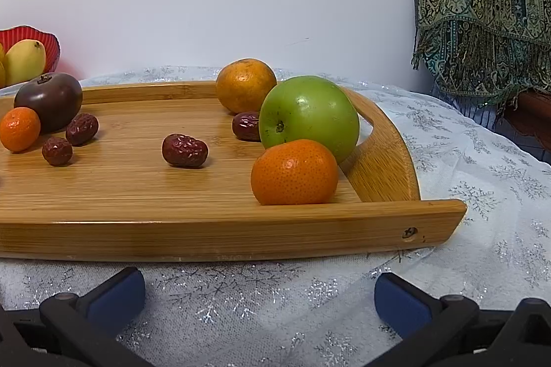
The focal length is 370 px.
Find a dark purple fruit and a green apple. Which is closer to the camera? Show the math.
Dark purple fruit: pixel (184, 151), depth ≈ 21.9 cm
Green apple: pixel (304, 106), depth ≈ 19.4 cm
Compare the depths: 19.4 < 21.9
Answer: green apple
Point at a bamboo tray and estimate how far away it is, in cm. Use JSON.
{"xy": [142, 195], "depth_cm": 19.7}
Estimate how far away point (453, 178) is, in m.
0.25
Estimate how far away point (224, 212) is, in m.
0.15
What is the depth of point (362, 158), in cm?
22.0
